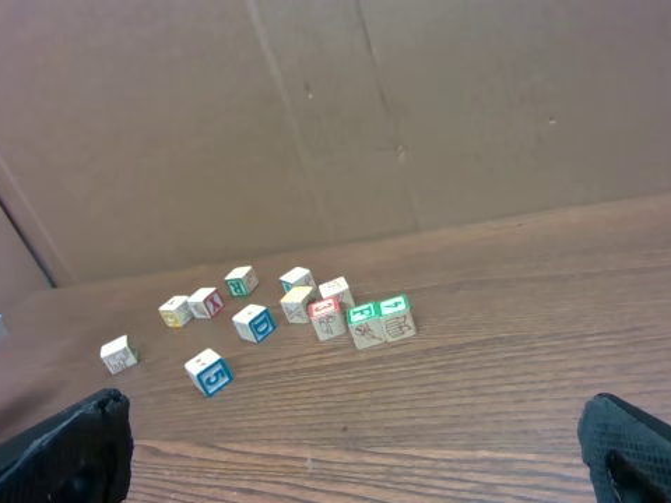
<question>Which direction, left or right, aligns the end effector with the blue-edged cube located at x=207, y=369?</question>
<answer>Left, that's it.</answer>
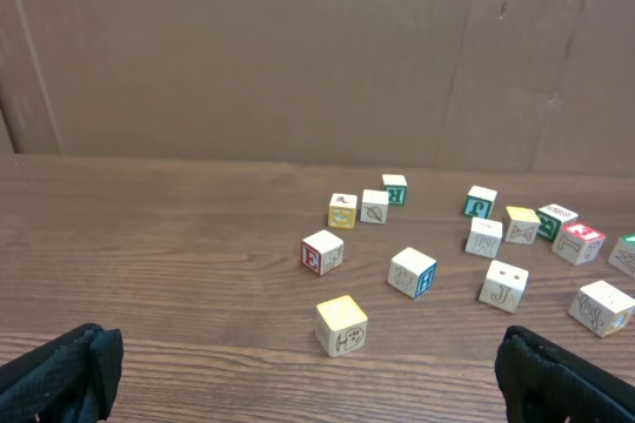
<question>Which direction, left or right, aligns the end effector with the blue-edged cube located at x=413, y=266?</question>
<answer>Right, that's it.</answer>
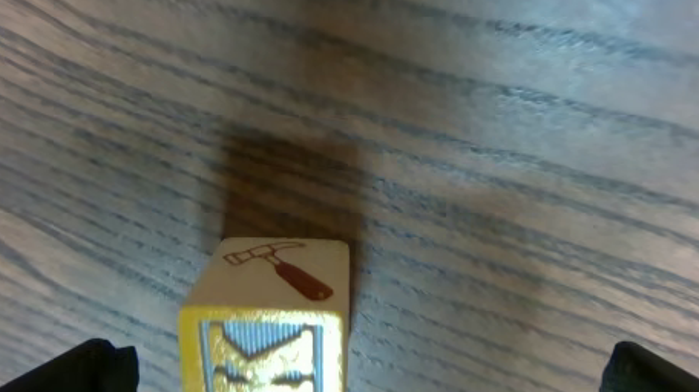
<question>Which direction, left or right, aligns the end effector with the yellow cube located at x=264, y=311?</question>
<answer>Left, that's it.</answer>
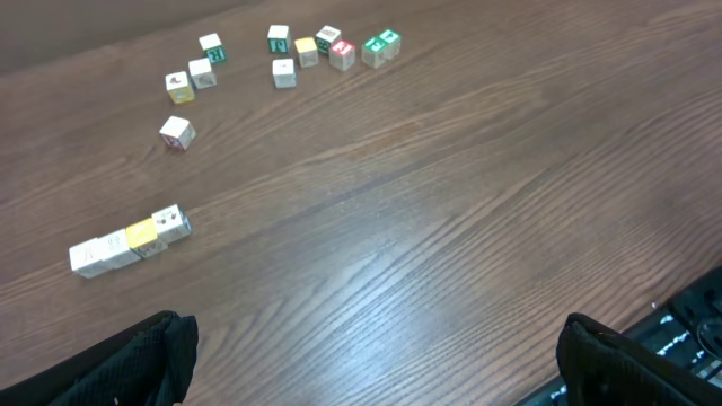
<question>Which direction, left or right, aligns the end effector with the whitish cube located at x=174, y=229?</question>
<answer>Left, that's it.</answer>
